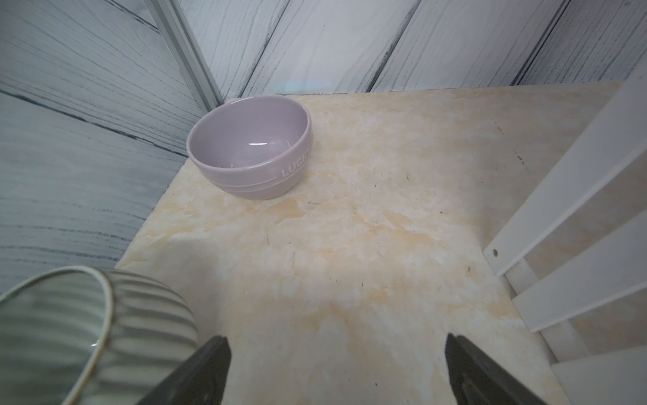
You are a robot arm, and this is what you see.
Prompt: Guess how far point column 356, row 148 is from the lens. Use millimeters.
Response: 279 millimeters

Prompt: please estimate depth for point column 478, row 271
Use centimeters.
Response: 18.0 centimeters

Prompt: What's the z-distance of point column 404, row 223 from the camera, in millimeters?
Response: 211 millimeters

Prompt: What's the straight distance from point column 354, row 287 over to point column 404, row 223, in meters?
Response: 0.075 meters

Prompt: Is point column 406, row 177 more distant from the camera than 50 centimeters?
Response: no

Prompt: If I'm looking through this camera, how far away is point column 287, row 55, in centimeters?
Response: 35.3 centimeters

